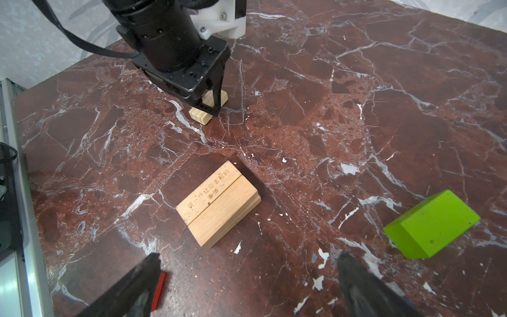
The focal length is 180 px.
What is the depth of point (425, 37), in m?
0.31
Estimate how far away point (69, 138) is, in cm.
29.8
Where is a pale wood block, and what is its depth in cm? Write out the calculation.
Position in the image: (217, 183)
Edges: (200, 184), (215, 200)
Size in the image = sqrt((215 - 200)^2 + (200 - 184)^2) = 22 px
Physical size ≈ 2.4 cm
Depth = focal length * physical size / size in the image = 180 * 2.4 / 22 = 19.6 cm
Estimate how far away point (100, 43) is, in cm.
47.5
